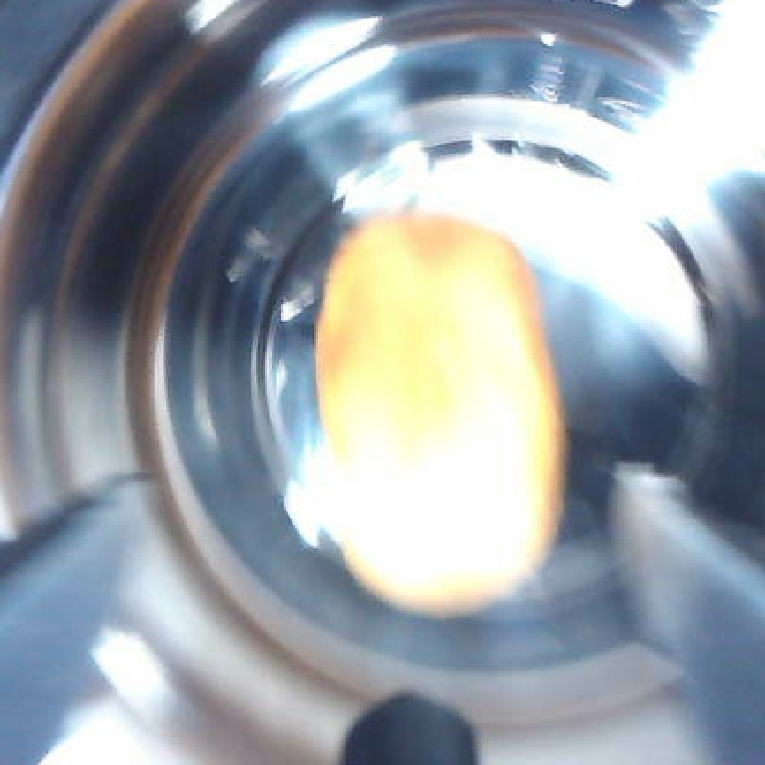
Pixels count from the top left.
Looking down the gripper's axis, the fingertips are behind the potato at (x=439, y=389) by 0.033 meters.
